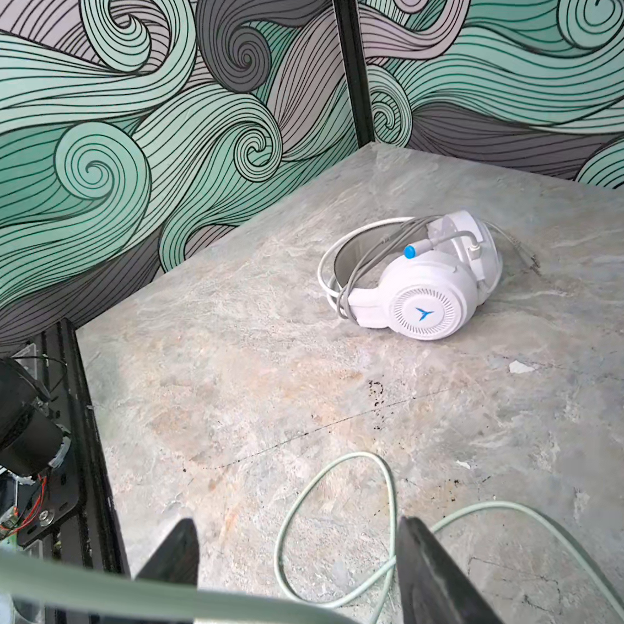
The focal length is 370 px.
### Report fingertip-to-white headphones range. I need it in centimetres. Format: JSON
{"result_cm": 30.5}

